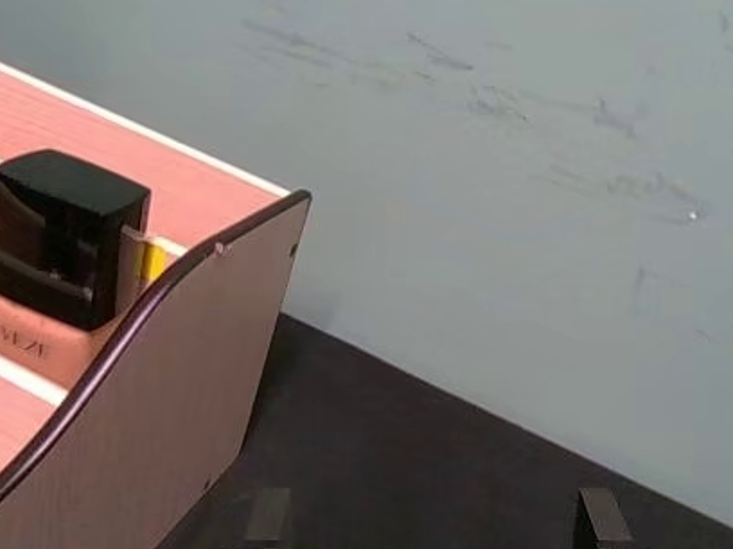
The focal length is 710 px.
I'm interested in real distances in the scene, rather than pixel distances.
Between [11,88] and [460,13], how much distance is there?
21.6 centimetres

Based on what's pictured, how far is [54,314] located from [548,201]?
26.4cm

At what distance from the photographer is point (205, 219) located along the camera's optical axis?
11.24 inches

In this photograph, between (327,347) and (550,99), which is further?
(327,347)

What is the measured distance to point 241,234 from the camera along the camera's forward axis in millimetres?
228

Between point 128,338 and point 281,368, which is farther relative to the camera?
point 281,368

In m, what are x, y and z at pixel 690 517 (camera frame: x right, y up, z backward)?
(0.187, -0.141, -0.395)

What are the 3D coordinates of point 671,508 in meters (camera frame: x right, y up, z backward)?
(0.177, -0.136, -0.397)

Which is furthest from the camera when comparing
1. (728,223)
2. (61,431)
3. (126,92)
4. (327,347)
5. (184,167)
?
(126,92)

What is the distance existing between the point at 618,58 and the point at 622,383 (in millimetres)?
183

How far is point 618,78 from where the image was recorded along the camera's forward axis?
1.154ft

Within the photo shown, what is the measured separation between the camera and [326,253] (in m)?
0.45

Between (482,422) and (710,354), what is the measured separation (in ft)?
0.44

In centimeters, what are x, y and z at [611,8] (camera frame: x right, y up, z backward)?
(12.0, 13.1, -34.2)

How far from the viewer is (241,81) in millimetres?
428

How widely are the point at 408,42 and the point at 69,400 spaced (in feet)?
0.90

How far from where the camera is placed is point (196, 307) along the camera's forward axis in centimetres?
21.9

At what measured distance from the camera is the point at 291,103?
0.42 metres

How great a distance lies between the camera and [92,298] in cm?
20.9

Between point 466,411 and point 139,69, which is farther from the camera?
point 139,69

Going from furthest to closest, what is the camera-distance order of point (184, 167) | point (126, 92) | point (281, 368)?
point (126, 92)
point (281, 368)
point (184, 167)

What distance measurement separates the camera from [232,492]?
31.2cm

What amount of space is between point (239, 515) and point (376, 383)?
13.5 cm
